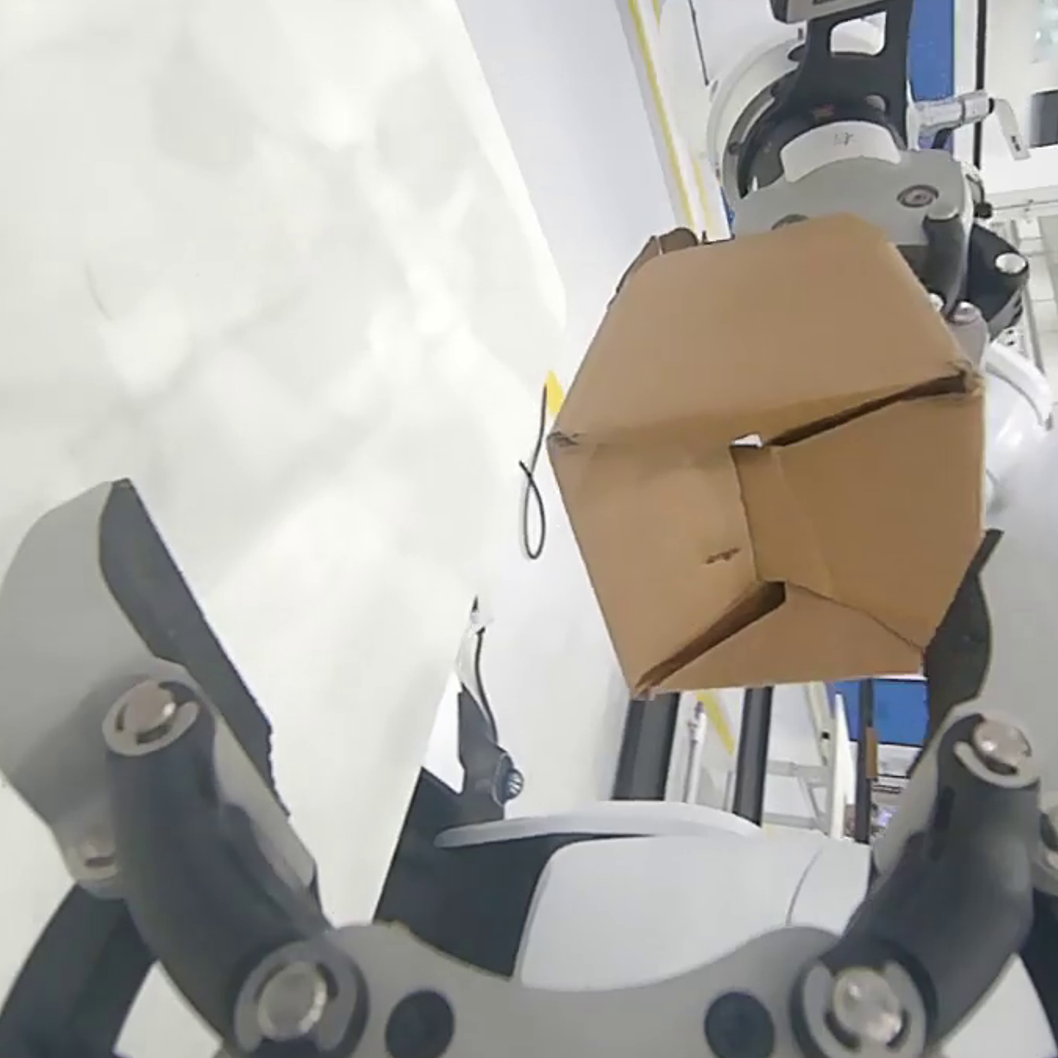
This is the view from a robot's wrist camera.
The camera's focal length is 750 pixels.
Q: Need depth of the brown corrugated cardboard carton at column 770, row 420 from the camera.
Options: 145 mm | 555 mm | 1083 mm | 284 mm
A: 145 mm
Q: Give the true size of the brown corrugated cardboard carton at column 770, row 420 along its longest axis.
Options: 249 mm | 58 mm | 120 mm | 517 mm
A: 120 mm
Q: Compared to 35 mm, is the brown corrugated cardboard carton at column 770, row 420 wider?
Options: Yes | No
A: Yes
